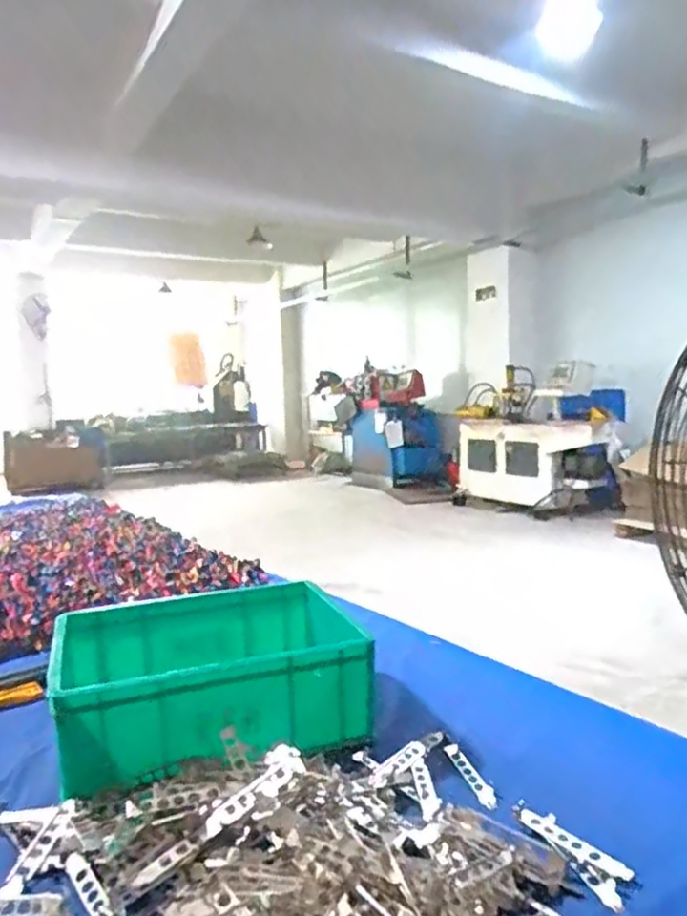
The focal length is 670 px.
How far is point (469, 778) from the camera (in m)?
0.806
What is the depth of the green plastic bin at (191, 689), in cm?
97.0
